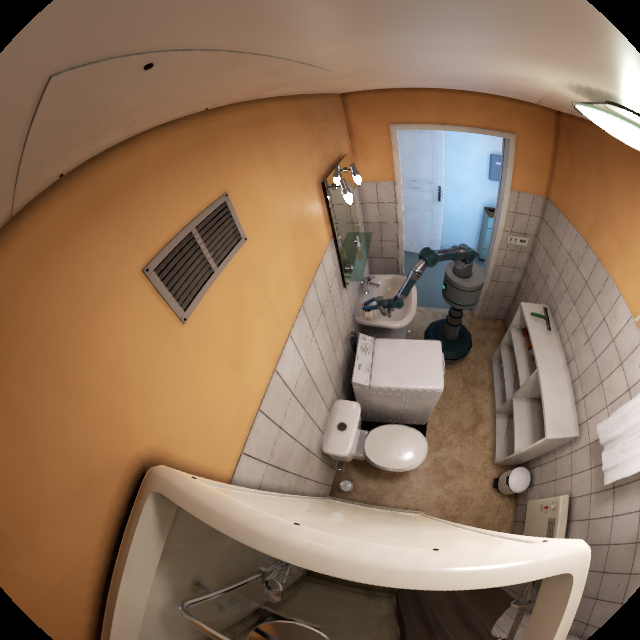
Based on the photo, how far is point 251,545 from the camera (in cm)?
23.2

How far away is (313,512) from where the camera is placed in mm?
579

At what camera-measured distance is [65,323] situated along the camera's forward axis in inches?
8.91

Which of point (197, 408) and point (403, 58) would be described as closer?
point (403, 58)

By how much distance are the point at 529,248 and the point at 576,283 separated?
824 millimetres

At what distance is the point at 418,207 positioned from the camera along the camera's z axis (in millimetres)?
3011

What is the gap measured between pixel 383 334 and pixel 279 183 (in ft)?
5.323

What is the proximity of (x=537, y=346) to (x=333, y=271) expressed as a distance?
1531mm

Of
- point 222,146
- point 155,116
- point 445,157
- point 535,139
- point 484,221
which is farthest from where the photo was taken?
point 484,221

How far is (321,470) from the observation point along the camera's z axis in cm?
148.6

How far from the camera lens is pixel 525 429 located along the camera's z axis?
133.7 cm

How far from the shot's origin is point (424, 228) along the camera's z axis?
10.504ft

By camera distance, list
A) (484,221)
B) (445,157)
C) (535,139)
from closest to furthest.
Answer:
1. (535,139)
2. (445,157)
3. (484,221)

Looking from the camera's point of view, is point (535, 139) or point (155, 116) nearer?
point (155, 116)

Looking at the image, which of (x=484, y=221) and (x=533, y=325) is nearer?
(x=533, y=325)

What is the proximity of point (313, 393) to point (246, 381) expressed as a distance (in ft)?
1.948

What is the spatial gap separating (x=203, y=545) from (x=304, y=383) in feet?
2.577

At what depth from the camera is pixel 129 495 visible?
0.972 feet

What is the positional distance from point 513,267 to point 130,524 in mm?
2972

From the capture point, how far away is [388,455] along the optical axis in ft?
5.063

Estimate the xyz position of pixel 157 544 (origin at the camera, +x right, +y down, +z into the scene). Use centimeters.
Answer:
(-31.7, 43.8, 27.2)

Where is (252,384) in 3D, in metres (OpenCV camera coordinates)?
(-0.203, 0.194, 0.721)

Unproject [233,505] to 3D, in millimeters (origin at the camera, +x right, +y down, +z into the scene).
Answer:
(-133, 286, 297)
